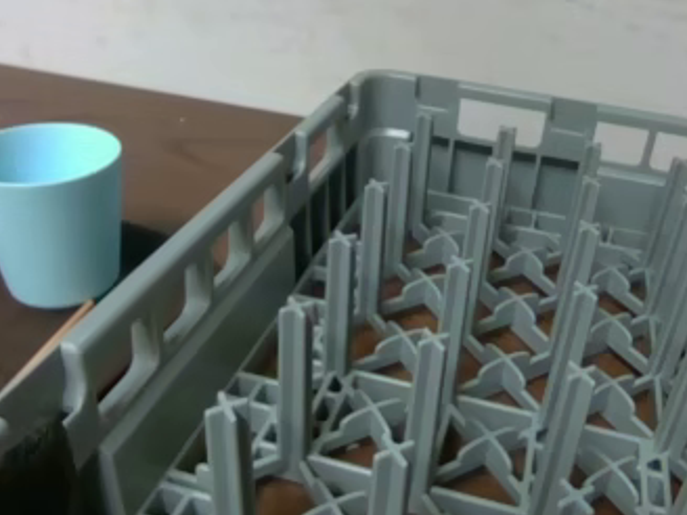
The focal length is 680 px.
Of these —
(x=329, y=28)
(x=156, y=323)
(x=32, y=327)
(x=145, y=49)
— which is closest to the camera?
(x=156, y=323)

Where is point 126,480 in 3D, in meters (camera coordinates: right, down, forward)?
(-0.077, 0.080, 0.259)

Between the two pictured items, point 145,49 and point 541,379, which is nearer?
point 541,379

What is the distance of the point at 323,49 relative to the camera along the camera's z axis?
0.615 m

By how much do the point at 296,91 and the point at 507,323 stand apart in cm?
35.6

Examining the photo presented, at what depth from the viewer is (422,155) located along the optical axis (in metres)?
0.431

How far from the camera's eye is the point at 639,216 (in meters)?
0.448

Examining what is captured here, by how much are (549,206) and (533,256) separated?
0.074 metres

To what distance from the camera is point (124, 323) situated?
246 millimetres

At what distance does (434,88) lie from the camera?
0.468 metres

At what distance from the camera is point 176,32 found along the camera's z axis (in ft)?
2.153

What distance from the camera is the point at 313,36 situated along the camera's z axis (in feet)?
2.010

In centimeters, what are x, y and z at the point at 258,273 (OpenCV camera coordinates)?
(-4.0, 0.7, 34.2)

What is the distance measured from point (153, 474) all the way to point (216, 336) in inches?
2.46

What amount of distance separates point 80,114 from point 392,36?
288mm

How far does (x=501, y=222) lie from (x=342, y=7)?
257 mm

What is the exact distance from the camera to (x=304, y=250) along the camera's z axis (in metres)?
0.404

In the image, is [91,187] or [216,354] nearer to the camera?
[216,354]

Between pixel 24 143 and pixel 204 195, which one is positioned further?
pixel 204 195

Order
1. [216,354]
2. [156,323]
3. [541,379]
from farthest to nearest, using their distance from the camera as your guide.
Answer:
[541,379], [216,354], [156,323]

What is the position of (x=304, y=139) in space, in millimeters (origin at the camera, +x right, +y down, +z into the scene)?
(-20, -65, 374)

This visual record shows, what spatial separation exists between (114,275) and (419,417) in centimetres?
21.2

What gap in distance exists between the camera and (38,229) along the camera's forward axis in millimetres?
354
